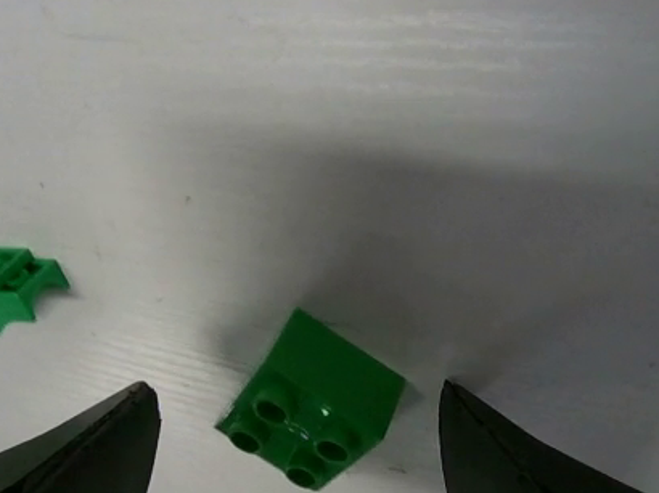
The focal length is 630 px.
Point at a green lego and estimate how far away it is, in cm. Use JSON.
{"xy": [315, 407], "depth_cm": 13.9}
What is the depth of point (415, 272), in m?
0.128
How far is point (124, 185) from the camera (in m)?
0.141
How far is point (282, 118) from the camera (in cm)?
11.6
